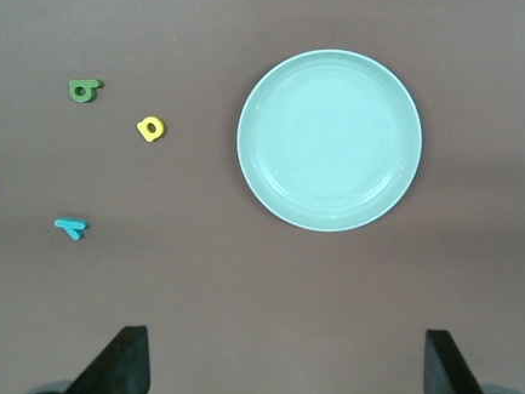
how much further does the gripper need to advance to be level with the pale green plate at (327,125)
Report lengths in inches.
14.5
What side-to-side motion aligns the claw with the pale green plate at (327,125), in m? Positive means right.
+0.021
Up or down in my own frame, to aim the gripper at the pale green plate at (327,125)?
up
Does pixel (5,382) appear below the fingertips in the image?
yes
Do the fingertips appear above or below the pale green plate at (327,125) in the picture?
below
